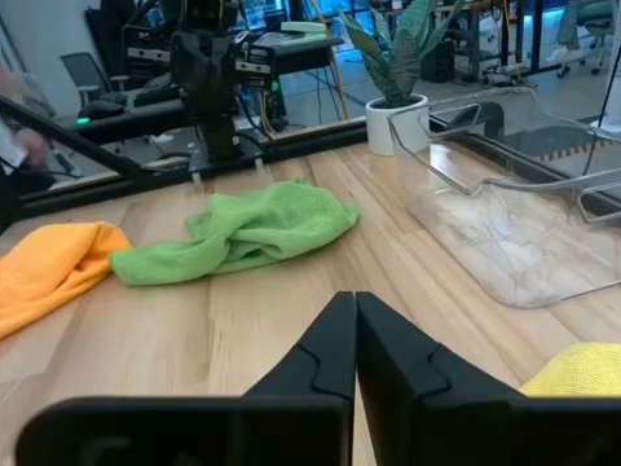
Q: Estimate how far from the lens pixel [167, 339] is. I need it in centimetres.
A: 36.0 centimetres
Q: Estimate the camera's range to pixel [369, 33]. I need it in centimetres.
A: 60.6 centimetres
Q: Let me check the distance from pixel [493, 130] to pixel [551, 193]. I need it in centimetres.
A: 46.3 centimetres
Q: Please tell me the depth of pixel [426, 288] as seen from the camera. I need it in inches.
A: 14.3 inches
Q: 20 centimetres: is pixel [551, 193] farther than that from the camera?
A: yep
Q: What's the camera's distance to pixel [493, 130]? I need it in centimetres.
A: 69.6 centimetres
